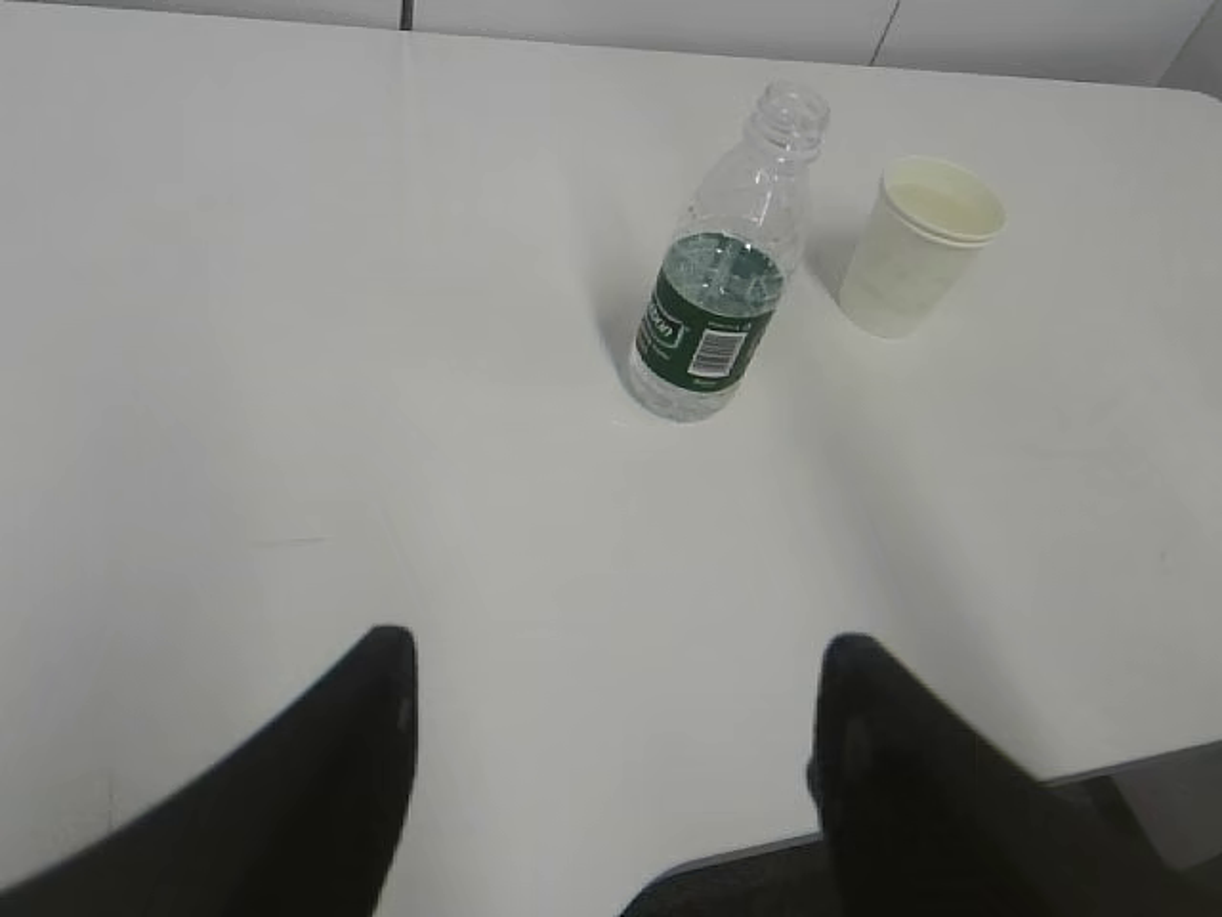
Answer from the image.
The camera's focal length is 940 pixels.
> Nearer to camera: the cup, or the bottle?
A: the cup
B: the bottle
B
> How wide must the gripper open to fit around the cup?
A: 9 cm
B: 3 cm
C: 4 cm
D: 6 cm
D
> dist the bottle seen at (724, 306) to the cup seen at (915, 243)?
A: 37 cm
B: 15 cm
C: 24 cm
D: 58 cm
B
